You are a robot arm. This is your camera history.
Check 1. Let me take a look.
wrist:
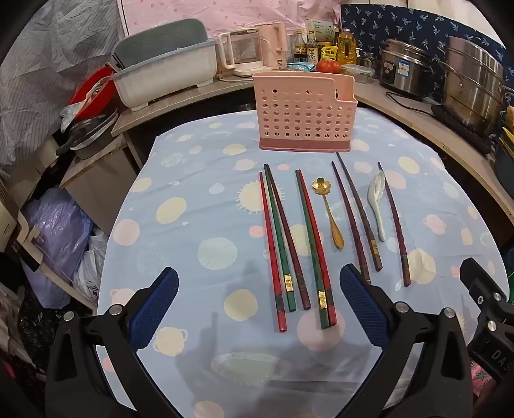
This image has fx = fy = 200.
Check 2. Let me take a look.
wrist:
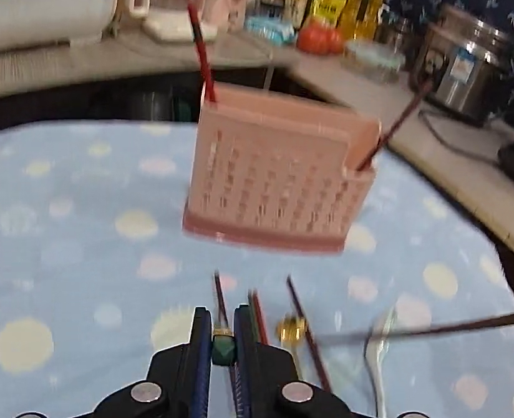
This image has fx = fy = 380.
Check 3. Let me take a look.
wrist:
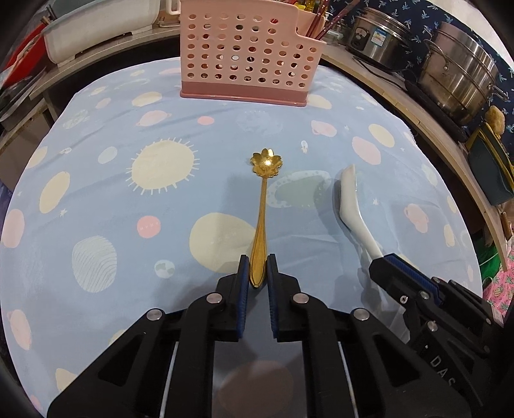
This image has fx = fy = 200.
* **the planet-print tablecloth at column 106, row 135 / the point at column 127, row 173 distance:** 8.5 centimetres.
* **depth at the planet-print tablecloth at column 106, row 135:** 17.4 centimetres.
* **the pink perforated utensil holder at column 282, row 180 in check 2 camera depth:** 36.5 centimetres.
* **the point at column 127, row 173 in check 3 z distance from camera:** 15.2 centimetres.
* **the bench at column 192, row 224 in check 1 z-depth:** 26.2 centimetres.
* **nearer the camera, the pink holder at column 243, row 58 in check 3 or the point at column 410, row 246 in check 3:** The point at column 410, row 246 in check 3.
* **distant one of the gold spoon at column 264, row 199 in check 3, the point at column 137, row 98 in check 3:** The point at column 137, row 98 in check 3.
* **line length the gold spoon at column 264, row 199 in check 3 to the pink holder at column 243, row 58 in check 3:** 17.9 centimetres.
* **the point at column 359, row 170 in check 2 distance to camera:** 40.3 centimetres.
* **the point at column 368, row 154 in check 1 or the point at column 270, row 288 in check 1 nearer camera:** The point at column 270, row 288 in check 1.
